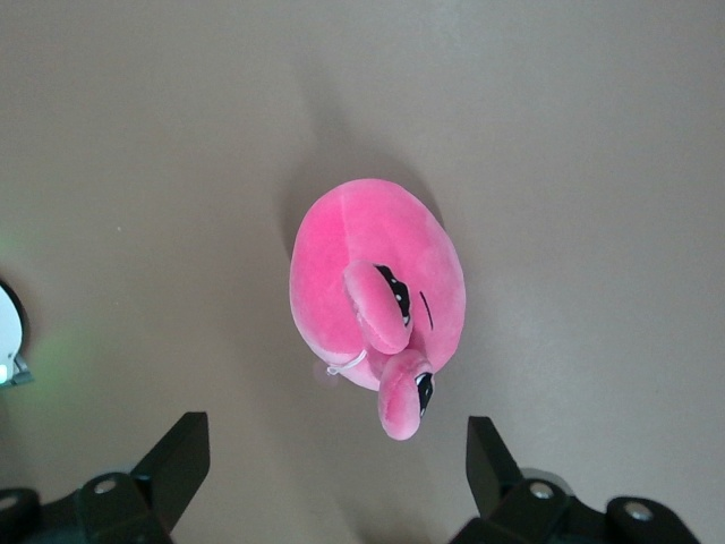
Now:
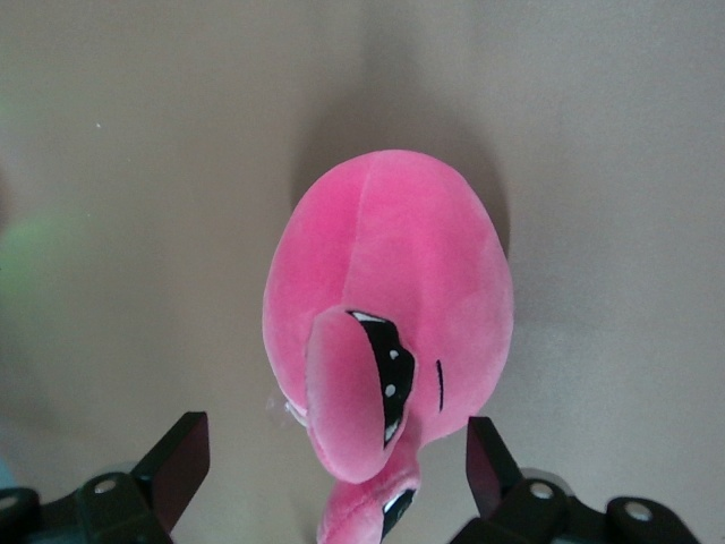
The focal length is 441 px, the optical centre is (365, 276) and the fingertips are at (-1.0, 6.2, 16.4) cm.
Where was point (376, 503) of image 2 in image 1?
[410, 377]
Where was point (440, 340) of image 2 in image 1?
[417, 278]
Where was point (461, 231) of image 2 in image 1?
[410, 214]
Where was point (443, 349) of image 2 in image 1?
[421, 284]
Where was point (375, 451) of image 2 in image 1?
[400, 325]
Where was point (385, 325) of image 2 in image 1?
[384, 267]
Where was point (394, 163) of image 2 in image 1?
[356, 186]
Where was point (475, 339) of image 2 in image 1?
[439, 276]
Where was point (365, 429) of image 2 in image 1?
[392, 310]
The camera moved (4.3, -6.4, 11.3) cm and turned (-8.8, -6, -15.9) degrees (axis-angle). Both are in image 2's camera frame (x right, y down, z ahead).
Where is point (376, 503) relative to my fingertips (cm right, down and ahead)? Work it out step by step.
Match in image 1: (410, 377)
Lens distortion: small
With the camera's turn undone = (410, 377) rotated by (8.8, 6, 15.9) degrees = (435, 324)
Shift in y = 324 - 503 = -179 px
Pixels from centre = 324 - 276 = 48 px
Depth = (focal length * move down - pixels from centre * move ahead) / shift = (441 * (-6.4) - 48 * 11.3) / (-179) = (-2822.4 - 542.4) / (-179) = -3364.8 / (-179) = 18.8 cm
Right of the camera = (x - centre x) * depth / focal length = (376 - 365) * 18.8 / 441 = 0.5 cm
Down from the camera = (y - centre y) * depth / focal length = (503 - 276) * 18.8 / 441 = 9.7 cm
From the fingertips = (right, down, depth) - fingertips = (0.5, 9.7, 18.8) - (-1.0, 6.2, 16.4) = (1.5, 3.5, 2.4) cm
Would closing now pinch that exact spot? no
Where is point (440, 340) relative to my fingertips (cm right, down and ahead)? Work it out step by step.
Match in image 1: (417, 278)
Lens distortion: small
With the camera's turn undone = (417, 278) rotated by (8.8, 6, 15.9) degrees = (472, 231)
Shift in y = 231 - 340 = -109 px
Pixels from centre = 231 - 276 = -45 px
Depth = (focal length * move down - pixels from centre * move ahead) / shift = (441 * (-6.4) - (-45) * 11.3) / (-109) = (-2822.4 - (-508.5)) / (-109) = -2313.9 / (-109) = 21.2 cm
Right of the camera = (x - centre x) * depth / focal length = (440 - 365) * 21.2 / 441 = 3.6 cm
Down from the camera = (y - centre y) * depth / focal length = (340 - 276) * 21.2 / 441 = 3.1 cm
From the fingertips = (right, down, depth) - fingertips = (3.6, 3.1, 21.2) - (-1.0, 6.2, 16.4) = (4.6, -3.1, 4.8) cm
Would closing now pinch that exact spot? no
